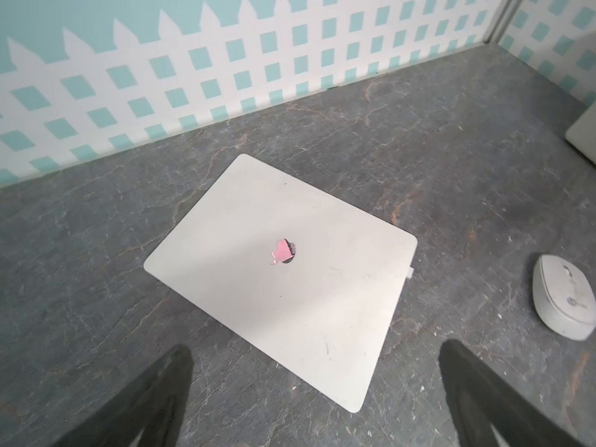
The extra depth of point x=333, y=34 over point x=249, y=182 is 8 cm.
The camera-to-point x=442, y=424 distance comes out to 25 cm.
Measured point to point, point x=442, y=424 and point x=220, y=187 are 39 cm apart.
